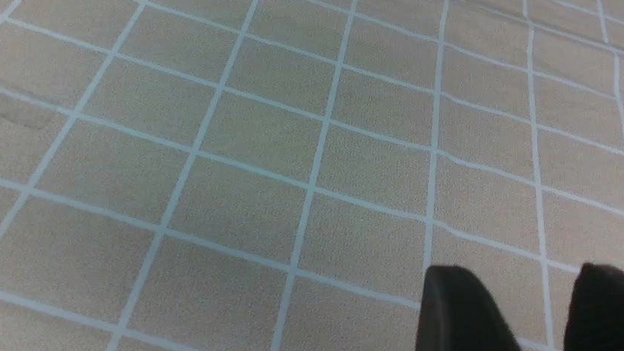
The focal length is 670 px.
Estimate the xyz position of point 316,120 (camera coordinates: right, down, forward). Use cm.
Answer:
(0.2, -2.3, 29.0)

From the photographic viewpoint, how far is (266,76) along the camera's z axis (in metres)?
0.299

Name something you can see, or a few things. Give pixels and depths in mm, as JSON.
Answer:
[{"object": "tablecloth", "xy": [200, 119], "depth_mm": 272}]

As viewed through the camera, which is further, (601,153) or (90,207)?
(601,153)

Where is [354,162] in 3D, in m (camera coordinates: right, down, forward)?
(0.017, -0.005, 0.280)

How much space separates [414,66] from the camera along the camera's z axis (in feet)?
1.087

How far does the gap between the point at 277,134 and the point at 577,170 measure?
0.137m

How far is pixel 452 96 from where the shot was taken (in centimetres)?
32.4

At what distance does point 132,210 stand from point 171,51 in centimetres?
8.8

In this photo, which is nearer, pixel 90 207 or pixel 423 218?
pixel 90 207

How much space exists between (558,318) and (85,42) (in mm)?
218

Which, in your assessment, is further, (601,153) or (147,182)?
(601,153)

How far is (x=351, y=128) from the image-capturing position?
29.2 centimetres

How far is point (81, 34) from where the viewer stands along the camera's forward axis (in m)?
0.285

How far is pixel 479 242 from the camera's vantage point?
27.1 centimetres

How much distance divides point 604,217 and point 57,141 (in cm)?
22.7

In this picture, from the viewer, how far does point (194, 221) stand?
241mm

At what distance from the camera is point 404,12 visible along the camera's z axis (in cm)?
35.7
